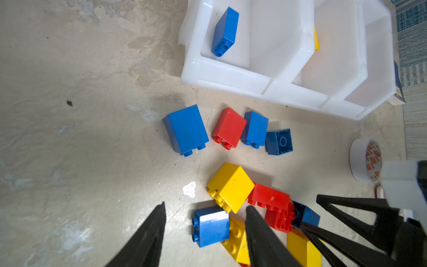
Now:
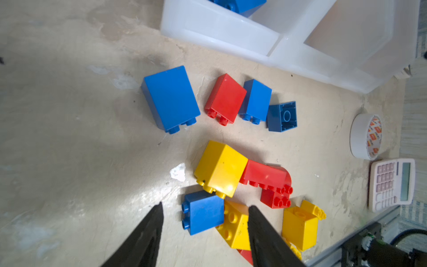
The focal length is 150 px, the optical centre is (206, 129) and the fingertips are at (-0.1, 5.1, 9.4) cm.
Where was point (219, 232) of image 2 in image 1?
[225, 247]
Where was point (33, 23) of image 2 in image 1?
[94, 77]
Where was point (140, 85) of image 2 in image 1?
[162, 118]
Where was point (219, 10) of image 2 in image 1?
[223, 65]
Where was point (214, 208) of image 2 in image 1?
[221, 223]
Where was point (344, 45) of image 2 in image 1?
[329, 81]
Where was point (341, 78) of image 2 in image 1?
[330, 108]
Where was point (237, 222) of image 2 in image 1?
[241, 236]
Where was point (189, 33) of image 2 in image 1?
[201, 81]
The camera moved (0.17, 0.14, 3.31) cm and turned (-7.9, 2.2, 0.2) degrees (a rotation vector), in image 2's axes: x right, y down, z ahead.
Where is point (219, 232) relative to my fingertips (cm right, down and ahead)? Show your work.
Same point in image 1: (225, 247)
Lens distortion: small
Without the rotation = (225, 247) rotated by (7.9, -2.2, -0.2) degrees = (218, 216)
Disparity in y = 216 - 232 = -16 px
Pixels from centre = 216 - 129 = 87 px
Depth = (focal length * move down - pixels from centre * move ahead) / disparity = (150 * 0.14 - 87 * 3.31) / (-16) = (21 - 287.97) / (-16) = -266.97 / (-16) = 16.7 cm
Right of the camera ≈ 1.5 cm
Down from the camera ≈ 10.7 cm
Offset = (right, down, depth) - fingertips = (1.5, 10.7, 16.7) - (-0.1, 5.1, 9.4) = (1.6, 5.6, 7.3) cm
Would closing now pinch that exact spot? no
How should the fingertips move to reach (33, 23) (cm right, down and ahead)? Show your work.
Same point in image 1: (94, 77)
Lens distortion: small
Without the rotation = (94, 77) rotated by (7.9, -2.2, -0.2) degrees = (77, 51)
Disparity in x = 77 - 33 = 44 px
Pixels from centre = 77 - 206 = -129 px
Depth = (focal length * move right - pixels from centre * move ahead) / disparity = (150 * 0.17 - (-129) * 3.31) / 44 = (25.5 - (-426.99)) / 44 = 452.49 / 44 = 10.3 cm
Right of the camera ≈ -11.9 cm
Down from the camera ≈ -6.9 cm
Offset = (right, down, depth) - fingertips = (-11.9, -6.9, 10.3) - (-0.1, 5.1, 9.4) = (-11.8, -12.0, 0.9) cm
Would closing now pinch that exact spot? no
